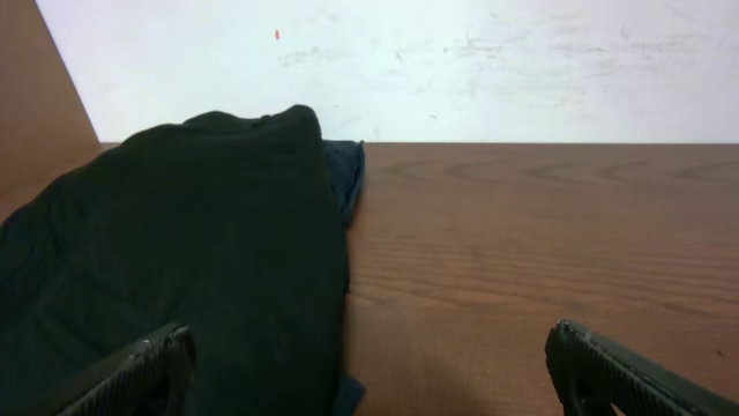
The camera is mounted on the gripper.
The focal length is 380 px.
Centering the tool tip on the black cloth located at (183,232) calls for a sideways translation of 14.6cm left.
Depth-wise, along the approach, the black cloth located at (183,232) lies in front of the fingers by 18.0cm.
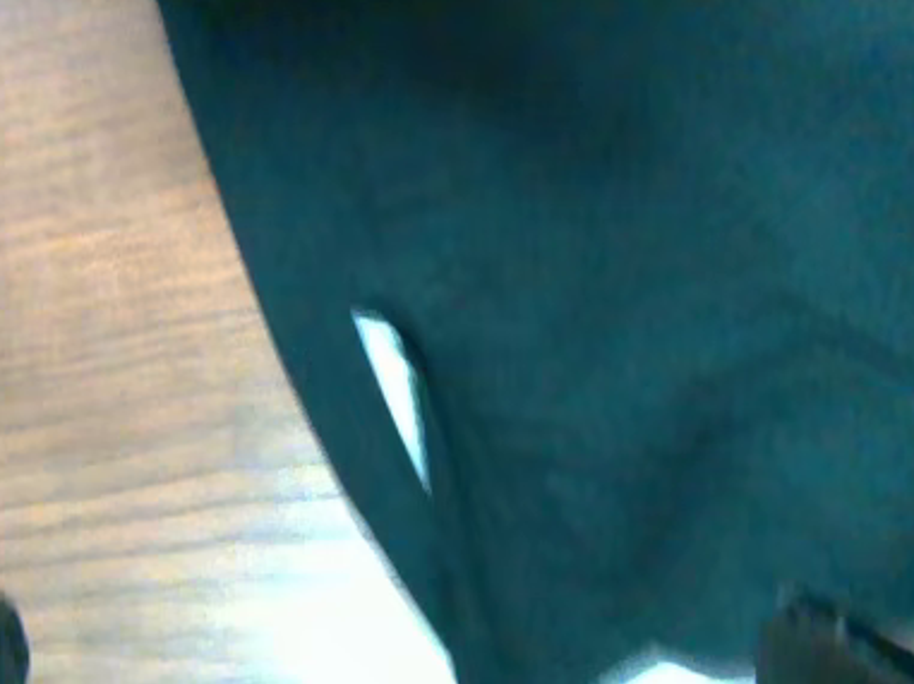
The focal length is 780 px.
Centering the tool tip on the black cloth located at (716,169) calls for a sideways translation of 8.5cm right.
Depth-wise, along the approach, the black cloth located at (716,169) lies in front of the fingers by 13.4cm.
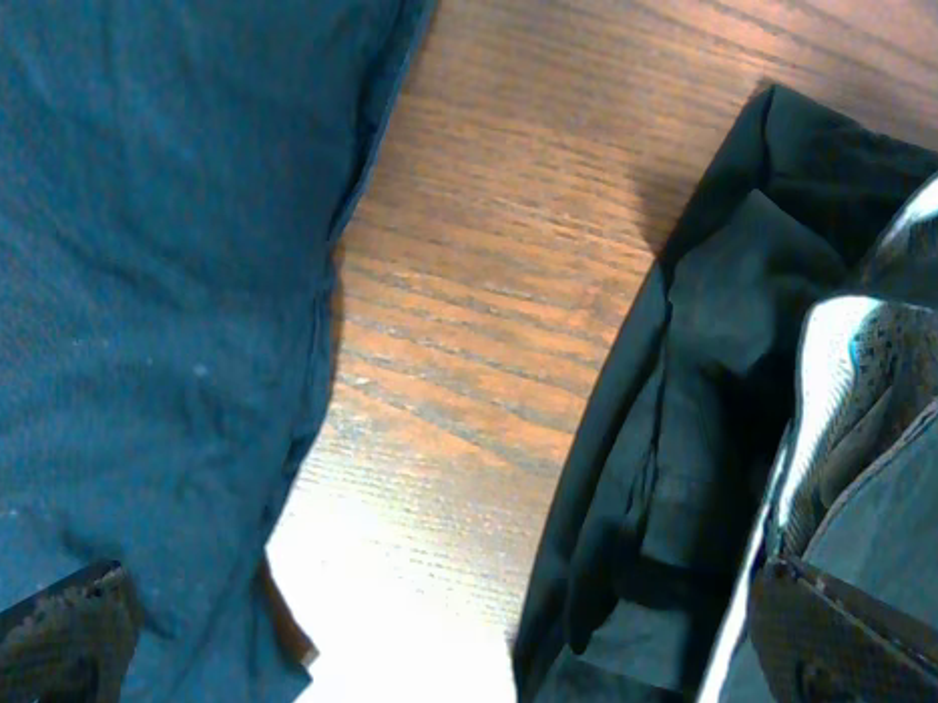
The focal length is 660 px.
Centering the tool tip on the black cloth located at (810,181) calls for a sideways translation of 15.5cm right.
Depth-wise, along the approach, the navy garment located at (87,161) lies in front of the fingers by 12.2cm.
